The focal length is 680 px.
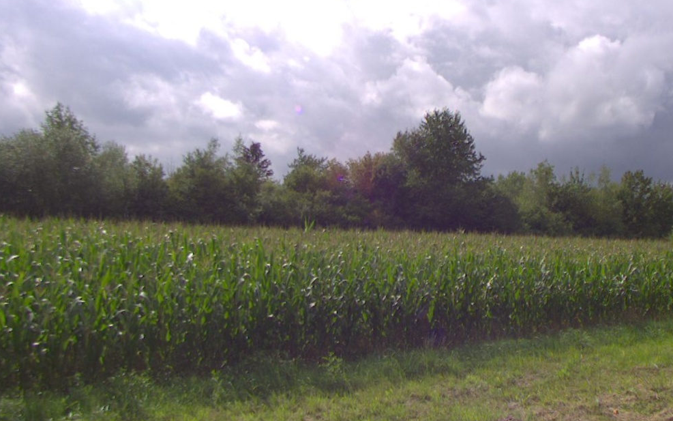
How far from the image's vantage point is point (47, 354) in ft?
24.7

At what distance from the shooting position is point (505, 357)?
9.76m

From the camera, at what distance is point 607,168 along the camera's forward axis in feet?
245

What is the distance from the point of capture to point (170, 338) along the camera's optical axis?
8434 mm

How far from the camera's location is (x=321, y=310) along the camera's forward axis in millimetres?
11546

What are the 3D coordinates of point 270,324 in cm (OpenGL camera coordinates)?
(-88, -147, -912)

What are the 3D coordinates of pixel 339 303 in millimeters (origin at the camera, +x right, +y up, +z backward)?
(57, -1392, -10483)

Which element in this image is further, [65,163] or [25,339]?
[65,163]

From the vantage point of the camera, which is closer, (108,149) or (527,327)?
(527,327)

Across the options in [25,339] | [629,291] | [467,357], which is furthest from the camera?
[629,291]

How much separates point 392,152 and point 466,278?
56214 millimetres

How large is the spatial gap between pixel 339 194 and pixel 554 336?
173ft

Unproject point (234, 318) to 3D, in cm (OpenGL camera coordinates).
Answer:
(-133, -136, -894)

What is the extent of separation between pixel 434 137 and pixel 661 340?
53.7 meters

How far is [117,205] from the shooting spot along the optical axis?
2248 inches

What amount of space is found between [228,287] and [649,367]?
6085 millimetres

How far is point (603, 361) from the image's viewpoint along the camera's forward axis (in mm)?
9946

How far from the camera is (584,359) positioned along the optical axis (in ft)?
32.2

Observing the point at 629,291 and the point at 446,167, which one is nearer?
the point at 629,291

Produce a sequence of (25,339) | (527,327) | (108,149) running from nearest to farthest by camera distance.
(25,339) < (527,327) < (108,149)

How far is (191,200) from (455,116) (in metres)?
26.4

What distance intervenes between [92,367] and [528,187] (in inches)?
2755

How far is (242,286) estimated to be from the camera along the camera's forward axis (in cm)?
907
